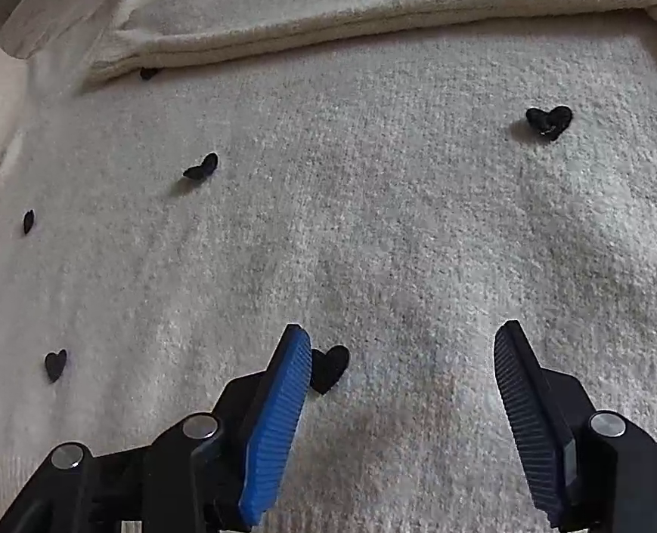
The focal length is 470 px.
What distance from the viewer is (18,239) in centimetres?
27.6

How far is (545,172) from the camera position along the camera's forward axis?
0.157 metres

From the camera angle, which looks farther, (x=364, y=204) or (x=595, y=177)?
(x=364, y=204)

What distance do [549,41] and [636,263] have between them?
11.8cm

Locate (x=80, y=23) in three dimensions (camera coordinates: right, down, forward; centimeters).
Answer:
(-30.6, -27.1, 44.0)

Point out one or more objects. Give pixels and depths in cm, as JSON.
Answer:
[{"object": "cream knit sweater", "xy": [399, 228], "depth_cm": 17.2}]

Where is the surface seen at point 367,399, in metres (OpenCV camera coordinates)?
(0.012, 0.044, 0.150)

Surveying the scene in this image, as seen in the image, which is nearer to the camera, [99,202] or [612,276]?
[612,276]

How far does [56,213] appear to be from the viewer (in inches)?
10.51

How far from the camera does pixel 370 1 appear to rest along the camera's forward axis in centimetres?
22.4

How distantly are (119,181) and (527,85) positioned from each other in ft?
0.730

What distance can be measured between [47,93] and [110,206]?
24.3cm

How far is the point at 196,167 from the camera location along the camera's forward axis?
0.222 meters

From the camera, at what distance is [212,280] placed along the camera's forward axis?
0.195m

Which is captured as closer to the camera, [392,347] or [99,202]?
[392,347]

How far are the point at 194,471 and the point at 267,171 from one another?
0.157 metres

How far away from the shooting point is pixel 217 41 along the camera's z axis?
0.258 m

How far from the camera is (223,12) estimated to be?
0.290 meters
